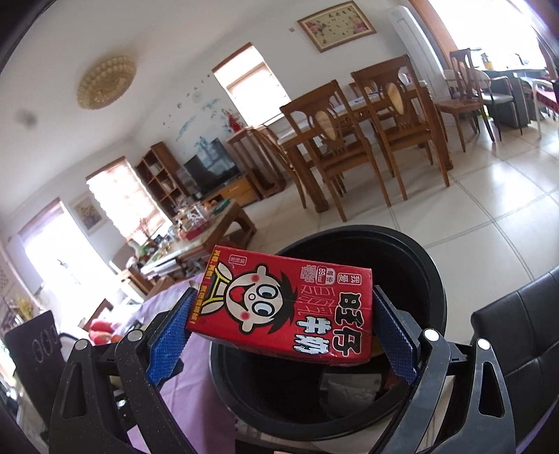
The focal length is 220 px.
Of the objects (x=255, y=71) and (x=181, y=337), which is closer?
(x=181, y=337)

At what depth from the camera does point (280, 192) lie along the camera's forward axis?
10.469ft

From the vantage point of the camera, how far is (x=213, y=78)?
2820 mm

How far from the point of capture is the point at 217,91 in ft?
9.72

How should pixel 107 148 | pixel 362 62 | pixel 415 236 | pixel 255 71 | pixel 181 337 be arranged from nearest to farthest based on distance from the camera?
pixel 181 337 → pixel 415 236 → pixel 362 62 → pixel 255 71 → pixel 107 148

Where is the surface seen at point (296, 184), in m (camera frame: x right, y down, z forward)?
(0.169, -0.510, 2.180)

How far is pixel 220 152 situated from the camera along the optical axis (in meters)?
3.31

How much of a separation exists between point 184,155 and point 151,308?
4022mm

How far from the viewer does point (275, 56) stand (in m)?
2.49

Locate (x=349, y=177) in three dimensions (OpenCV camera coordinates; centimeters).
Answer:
(77.6, -63.7, 230.6)

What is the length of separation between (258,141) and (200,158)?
1.12 m

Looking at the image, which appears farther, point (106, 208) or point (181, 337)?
point (106, 208)

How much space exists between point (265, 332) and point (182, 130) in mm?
4345

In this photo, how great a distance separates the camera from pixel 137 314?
49.2 cm

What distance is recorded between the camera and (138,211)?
3.63 m

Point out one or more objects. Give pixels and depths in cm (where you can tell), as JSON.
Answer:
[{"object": "black leather seat", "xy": [517, 332]}, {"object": "red milk carton", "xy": [280, 307], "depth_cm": 9.9}]

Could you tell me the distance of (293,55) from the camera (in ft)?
7.96

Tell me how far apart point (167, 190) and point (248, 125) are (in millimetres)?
2066
